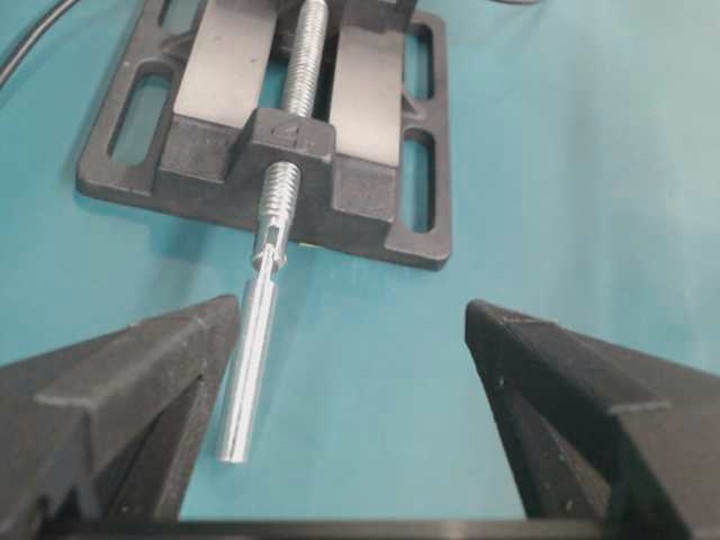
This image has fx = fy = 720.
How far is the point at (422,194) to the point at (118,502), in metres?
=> 0.255 m
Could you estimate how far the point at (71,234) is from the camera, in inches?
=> 11.3 in
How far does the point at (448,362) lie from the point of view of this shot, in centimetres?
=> 29.9 cm
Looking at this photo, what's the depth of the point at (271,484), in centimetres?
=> 25.1 cm
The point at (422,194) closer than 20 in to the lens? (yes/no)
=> yes
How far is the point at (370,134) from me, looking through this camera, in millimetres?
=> 324 mm
